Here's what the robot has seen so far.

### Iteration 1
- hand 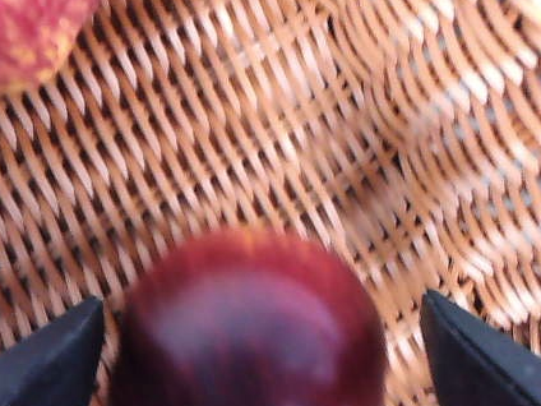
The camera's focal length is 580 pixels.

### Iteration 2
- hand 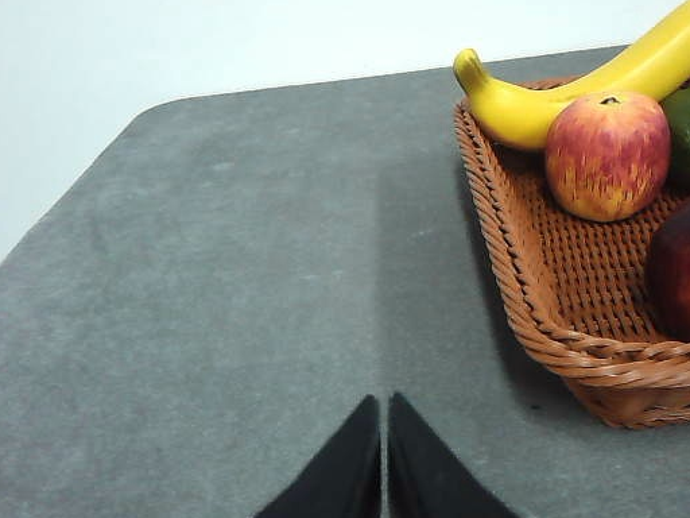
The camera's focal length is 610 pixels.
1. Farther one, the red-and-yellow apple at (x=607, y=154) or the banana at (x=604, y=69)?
the banana
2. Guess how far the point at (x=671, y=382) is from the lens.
195mm
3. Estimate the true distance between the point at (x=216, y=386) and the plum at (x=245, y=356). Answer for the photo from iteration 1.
7mm
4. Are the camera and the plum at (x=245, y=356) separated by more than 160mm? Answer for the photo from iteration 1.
no
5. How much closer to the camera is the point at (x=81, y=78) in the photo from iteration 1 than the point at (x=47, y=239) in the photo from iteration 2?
305mm
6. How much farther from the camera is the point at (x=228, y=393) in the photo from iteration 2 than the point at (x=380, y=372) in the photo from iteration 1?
180mm
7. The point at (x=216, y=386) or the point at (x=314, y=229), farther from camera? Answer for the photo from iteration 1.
the point at (x=314, y=229)
